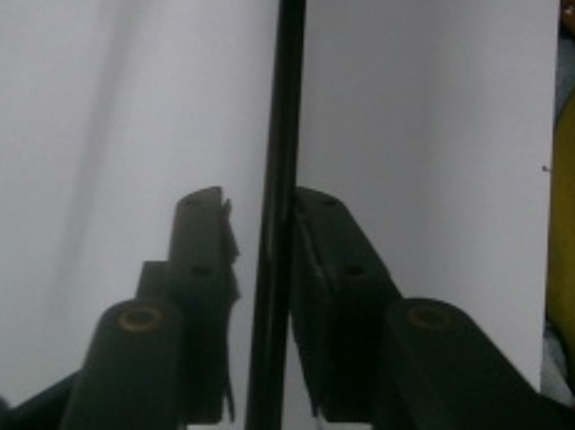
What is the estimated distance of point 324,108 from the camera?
0.631 feet

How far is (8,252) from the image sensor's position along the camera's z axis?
0.510 feet

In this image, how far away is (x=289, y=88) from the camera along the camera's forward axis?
9.8 cm

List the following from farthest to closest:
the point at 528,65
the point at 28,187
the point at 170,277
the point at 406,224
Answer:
the point at 528,65 → the point at 406,224 → the point at 28,187 → the point at 170,277

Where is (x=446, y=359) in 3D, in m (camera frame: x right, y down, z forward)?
(0.018, 0.017, 0.066)

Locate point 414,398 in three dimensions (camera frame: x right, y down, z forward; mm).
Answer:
(14, 21, 65)

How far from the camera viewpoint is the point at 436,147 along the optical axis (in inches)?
7.80

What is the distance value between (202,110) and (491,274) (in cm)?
11.1

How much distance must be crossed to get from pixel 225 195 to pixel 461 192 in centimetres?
8.2

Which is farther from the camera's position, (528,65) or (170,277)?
(528,65)

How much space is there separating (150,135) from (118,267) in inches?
1.78

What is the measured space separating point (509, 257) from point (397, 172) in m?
0.046

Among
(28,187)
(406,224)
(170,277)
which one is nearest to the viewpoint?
(170,277)

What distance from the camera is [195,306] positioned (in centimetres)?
7.7

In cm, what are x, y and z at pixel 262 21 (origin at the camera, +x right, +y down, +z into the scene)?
(-0.9, -7.1, 19.6)

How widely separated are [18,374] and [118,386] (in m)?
0.111

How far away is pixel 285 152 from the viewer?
9.9cm

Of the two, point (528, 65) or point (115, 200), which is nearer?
point (115, 200)

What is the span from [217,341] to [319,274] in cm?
1.8

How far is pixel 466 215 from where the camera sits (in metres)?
0.194

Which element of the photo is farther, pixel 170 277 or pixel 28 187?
pixel 28 187

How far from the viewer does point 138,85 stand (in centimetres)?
17.8

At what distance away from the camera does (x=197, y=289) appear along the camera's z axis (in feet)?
0.263
